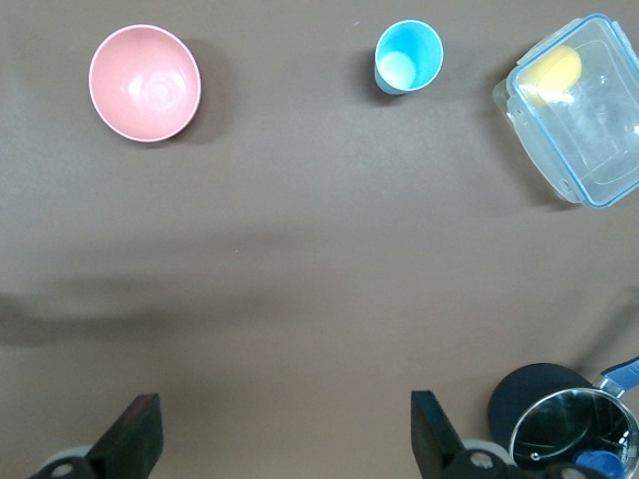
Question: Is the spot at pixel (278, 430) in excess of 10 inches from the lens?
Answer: yes

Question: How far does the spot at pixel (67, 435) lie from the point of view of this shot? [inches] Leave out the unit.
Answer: 24.6

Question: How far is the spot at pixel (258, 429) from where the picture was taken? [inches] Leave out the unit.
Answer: 24.7

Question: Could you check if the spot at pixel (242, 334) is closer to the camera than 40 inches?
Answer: yes

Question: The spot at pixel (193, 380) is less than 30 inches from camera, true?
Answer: yes

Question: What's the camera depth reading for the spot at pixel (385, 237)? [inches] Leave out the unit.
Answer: 23.1

